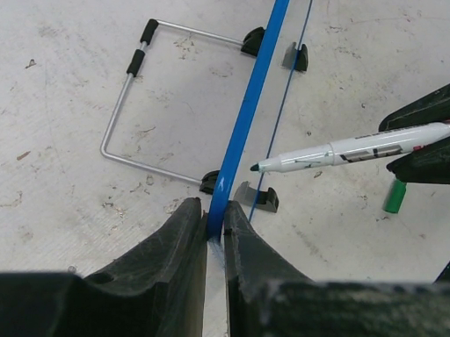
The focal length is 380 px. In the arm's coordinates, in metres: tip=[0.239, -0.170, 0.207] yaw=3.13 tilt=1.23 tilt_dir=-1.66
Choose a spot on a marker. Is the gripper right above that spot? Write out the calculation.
Marker: at (400, 141)
Going straight down, the gripper lands at: (213, 207)
Gap right in the picture ≈ 0.069 m
Gap up in the picture ≈ 0.024 m
Picture right, in the arm's axes = (cos(yaw), sin(yaw)) = (cos(3.13), sin(3.13)) = (-1.000, 0.012)
Picture up, in the arm's axes = (-sin(yaw), cos(yaw)) = (-0.012, -1.000)
Move = gap right * picture right + gap up * picture up = 0.069 * (-1.000, 0.012) + 0.024 * (-0.012, -1.000) = (-0.069, -0.023) m
New position = tip + move = (0.239, -0.170) + (-0.069, -0.023) = (0.170, -0.193) m
Length of the move = sqrt((-0.069)^2 + (-0.023)^2) = 0.073 m
Lined up (within 0.02 m)? 0.073 >= 0.02, so no
